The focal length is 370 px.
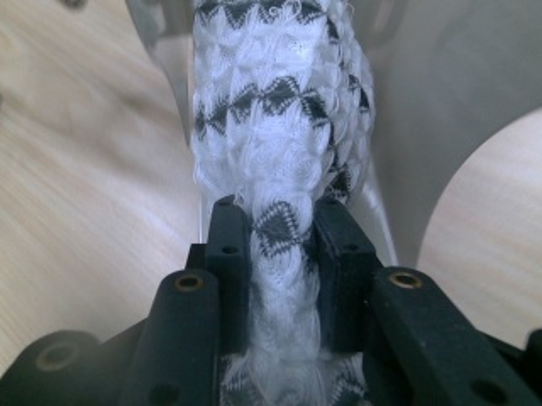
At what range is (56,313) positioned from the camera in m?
0.141

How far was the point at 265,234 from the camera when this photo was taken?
0.087 metres

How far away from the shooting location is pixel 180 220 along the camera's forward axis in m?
0.164

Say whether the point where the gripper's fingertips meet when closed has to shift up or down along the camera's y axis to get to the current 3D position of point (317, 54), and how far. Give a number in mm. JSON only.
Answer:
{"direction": "up", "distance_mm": 44}

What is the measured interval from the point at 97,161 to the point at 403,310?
0.162m

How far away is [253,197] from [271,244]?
0.013 m

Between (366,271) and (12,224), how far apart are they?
0.160 metres

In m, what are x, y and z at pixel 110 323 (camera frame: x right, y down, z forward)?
(-0.064, 0.048, 0.141)

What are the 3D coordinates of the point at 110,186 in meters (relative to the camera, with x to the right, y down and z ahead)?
(-0.077, -0.008, 0.171)

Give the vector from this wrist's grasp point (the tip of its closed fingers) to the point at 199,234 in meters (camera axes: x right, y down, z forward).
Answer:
(-0.031, 0.007, 0.047)

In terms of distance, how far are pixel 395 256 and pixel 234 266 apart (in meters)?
0.105

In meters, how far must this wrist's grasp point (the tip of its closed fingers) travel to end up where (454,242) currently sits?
0.098

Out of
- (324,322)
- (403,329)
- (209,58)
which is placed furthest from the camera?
(209,58)

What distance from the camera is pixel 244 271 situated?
0.254ft

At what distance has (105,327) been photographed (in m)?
0.140

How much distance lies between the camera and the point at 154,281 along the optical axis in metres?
0.150

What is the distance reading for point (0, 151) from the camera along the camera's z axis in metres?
0.177

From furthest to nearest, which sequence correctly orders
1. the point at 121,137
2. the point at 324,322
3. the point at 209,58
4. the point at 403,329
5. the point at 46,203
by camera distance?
the point at 121,137 → the point at 46,203 → the point at 209,58 → the point at 324,322 → the point at 403,329

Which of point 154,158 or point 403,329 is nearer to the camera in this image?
point 403,329

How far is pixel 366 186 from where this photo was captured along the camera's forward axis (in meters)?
0.178

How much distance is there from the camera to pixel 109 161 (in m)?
0.178

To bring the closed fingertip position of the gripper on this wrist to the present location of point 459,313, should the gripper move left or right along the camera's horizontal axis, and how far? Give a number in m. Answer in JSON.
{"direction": "right", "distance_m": 0.032}

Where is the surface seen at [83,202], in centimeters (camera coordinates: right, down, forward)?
(-8.8, 0.0, 16.6)

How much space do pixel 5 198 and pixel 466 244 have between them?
21.2 centimetres

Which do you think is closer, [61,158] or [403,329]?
[403,329]

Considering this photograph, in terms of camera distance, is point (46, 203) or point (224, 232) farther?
point (46, 203)

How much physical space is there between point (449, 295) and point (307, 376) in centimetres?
9.7
